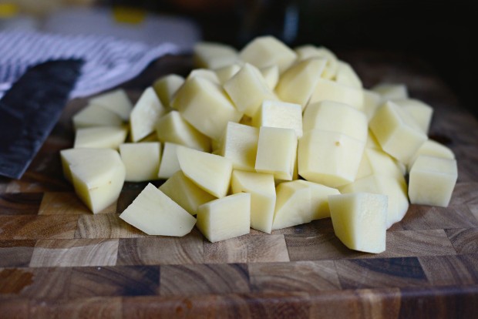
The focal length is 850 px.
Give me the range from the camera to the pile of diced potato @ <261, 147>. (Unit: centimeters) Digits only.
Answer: 40.9
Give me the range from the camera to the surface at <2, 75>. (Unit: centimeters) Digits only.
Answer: 50.8
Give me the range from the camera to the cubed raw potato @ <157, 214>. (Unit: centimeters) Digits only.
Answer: 40.4
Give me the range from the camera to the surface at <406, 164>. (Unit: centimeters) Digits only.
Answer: 45.2
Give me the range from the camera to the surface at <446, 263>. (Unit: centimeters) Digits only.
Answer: 39.1
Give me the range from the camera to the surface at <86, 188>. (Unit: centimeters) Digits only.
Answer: 40.8
